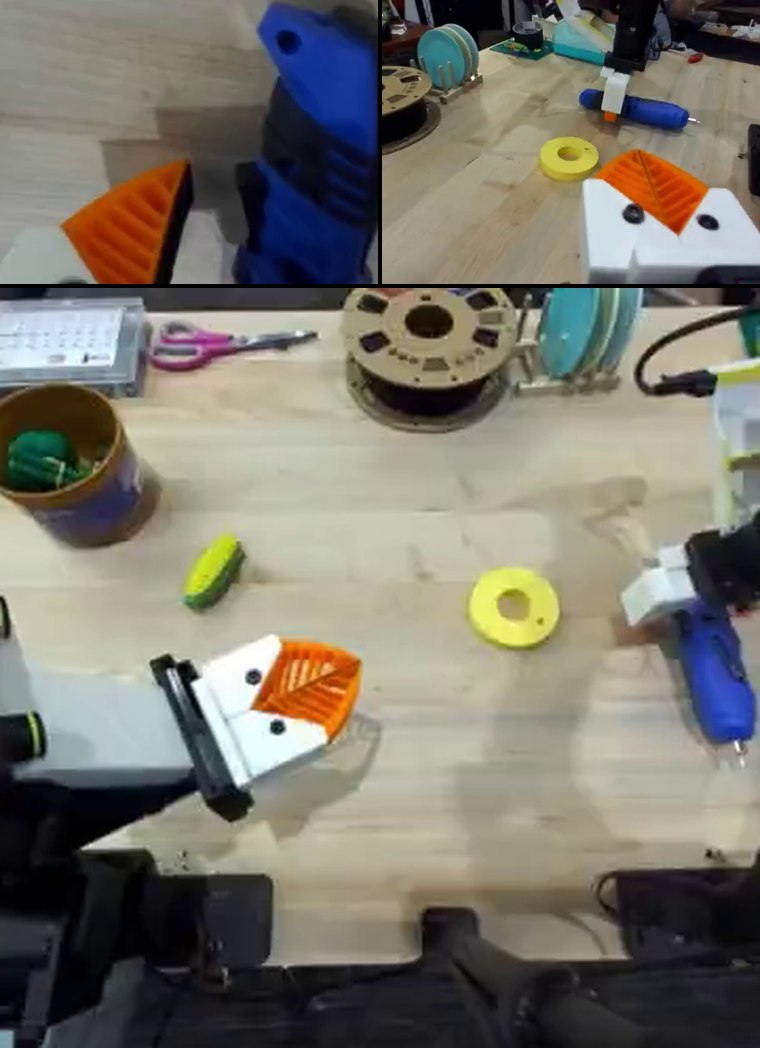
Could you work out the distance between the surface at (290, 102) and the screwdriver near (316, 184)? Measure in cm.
Somewhere around 3.0cm.
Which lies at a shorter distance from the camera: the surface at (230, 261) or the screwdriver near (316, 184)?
The screwdriver near (316, 184) is closer.
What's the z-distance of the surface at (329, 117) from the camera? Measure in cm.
I'd estimate 15.6cm.
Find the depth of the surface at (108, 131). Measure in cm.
Close to 21.2cm.
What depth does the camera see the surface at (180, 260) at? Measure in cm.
Close to 23.9cm.
